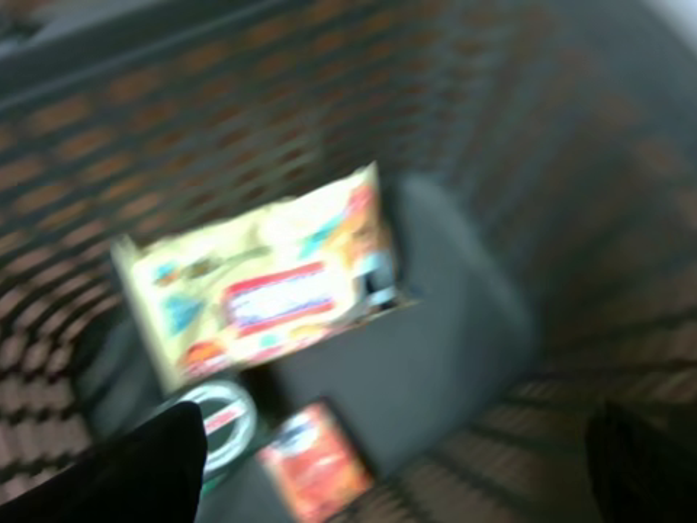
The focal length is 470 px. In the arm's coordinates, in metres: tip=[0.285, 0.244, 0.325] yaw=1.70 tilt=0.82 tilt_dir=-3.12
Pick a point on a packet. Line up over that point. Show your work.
Packet: pixel (310, 459)
Going straight down, the gripper lands at: (346, 437)
Offset right in the picture ≈ -0.027 m
Offset up in the picture ≈ -0.017 m
Picture right, in the arm's axes = (cos(yaw), sin(yaw)) = (cos(1.70), sin(1.70)) = (-0.129, 0.992)
Picture up, in the arm's axes = (-sin(yaw), cos(yaw)) = (-0.992, -0.129)
Move = offset right × picture right + offset up × picture up = -0.027 × (-0.129, 0.992) + (-0.017) × (-0.992, -0.129) = (0.020, -0.025) m
Goal = tip + move = (0.285, 0.244) + (0.020, -0.025) = (0.305, 0.219) m
Distance to move = √(0.020² + (-0.025)²) = 0.032 m
Lined up before moving (within 0.02 m)? 0.032 ≥ 0.02, so no
